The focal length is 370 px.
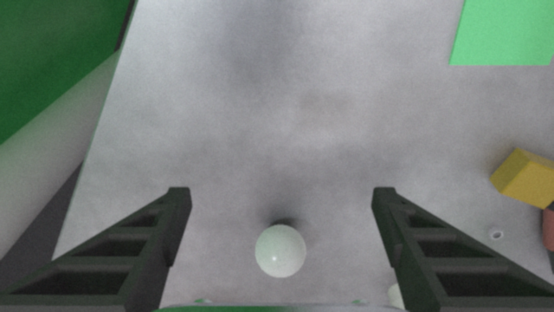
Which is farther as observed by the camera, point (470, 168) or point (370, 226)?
point (370, 226)

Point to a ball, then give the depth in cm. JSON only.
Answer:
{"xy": [280, 250], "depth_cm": 27.2}

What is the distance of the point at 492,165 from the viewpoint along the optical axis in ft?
0.876

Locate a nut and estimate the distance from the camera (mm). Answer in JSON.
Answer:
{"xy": [495, 233], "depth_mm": 304}

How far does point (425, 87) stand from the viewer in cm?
23.5

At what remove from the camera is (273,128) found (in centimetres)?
25.4

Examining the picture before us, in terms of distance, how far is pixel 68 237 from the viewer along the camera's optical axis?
0.317 m

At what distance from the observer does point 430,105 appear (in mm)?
242

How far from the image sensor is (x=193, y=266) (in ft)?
1.099

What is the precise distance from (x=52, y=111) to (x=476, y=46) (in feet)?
1.835

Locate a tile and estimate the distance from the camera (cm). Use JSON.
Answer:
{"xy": [504, 33], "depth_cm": 21.2}

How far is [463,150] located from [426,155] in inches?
1.01

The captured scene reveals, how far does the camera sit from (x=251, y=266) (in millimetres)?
333

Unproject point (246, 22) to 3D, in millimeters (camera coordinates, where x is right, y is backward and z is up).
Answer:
(-18, -215, 79)

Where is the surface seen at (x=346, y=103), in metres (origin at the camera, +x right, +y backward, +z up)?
(0.046, -0.242, 0.035)

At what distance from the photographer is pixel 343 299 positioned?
357 mm

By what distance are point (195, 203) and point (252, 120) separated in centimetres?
9.0

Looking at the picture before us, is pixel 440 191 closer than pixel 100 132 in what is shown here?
No

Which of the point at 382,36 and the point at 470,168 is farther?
the point at 470,168

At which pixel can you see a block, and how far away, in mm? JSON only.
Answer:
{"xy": [525, 178], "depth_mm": 249}

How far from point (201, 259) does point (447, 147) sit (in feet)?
0.738
